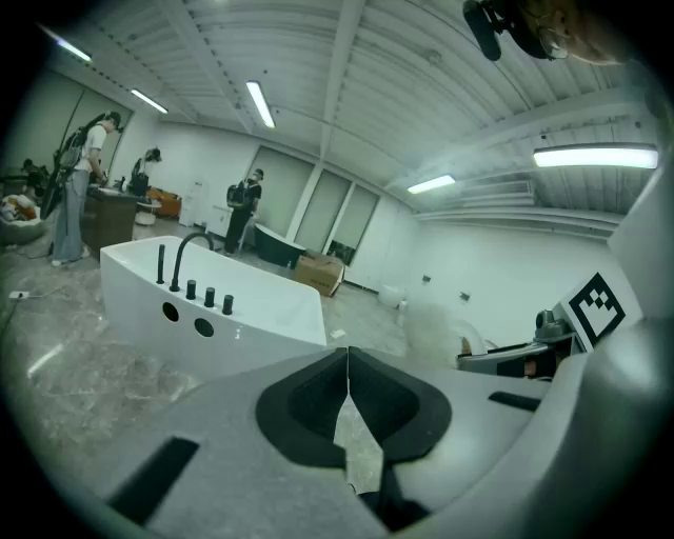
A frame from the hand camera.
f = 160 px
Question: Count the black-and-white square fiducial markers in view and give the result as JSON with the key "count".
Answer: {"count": 1}

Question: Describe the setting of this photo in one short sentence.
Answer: It is a large indoor room with white walls, a shiny grey floor and strip lights on the ceiling.

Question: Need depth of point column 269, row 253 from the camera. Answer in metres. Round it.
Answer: 3.2 m

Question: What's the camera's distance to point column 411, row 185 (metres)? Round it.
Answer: 3.0 m

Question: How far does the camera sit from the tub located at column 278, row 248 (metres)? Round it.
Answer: 3.2 m

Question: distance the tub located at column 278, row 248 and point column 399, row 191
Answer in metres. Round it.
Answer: 3.3 m

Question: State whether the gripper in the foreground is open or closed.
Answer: Closed, tips touching

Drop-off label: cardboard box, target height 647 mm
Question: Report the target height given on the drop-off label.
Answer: The target height is 647 mm.

